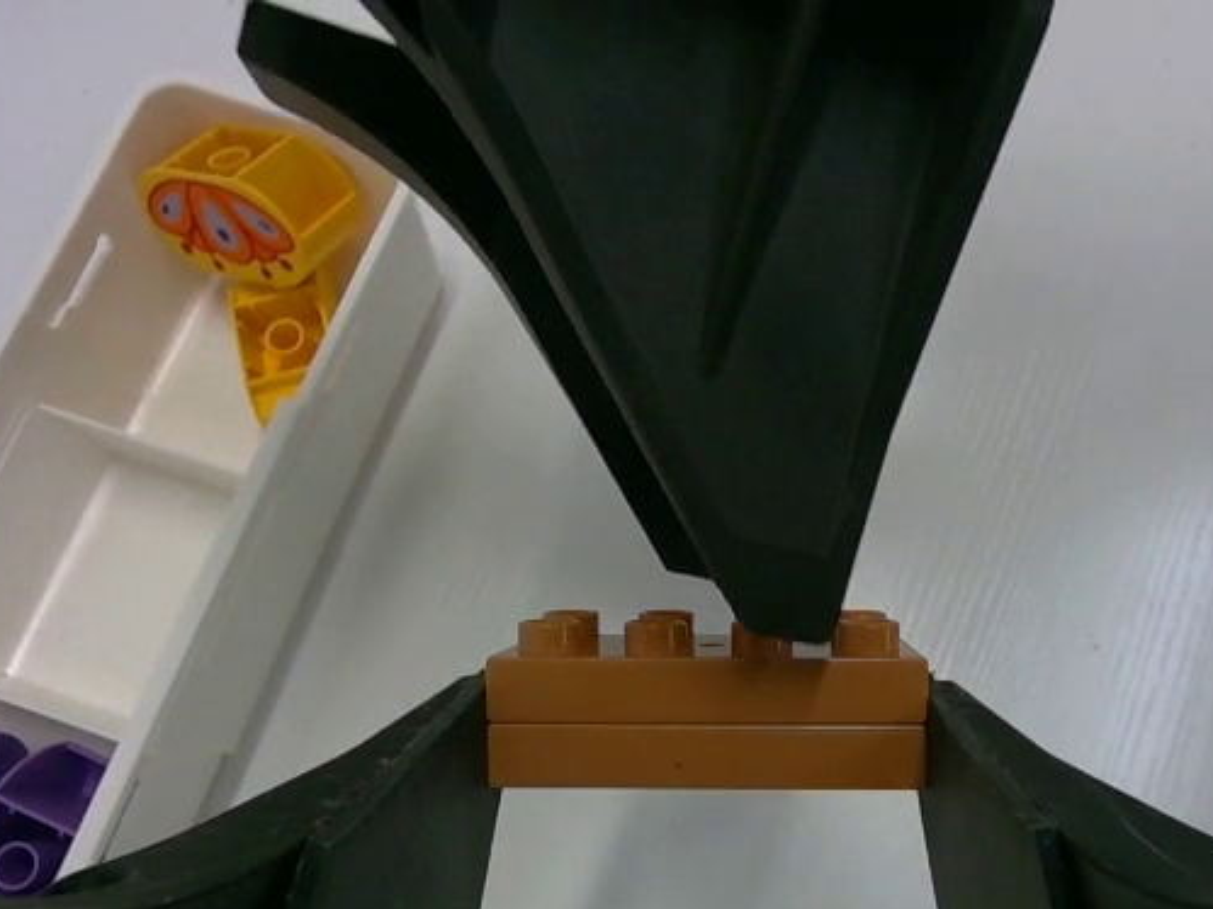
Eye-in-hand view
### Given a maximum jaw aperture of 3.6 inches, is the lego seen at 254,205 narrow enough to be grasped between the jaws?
Yep

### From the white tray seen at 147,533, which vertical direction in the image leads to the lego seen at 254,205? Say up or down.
Up

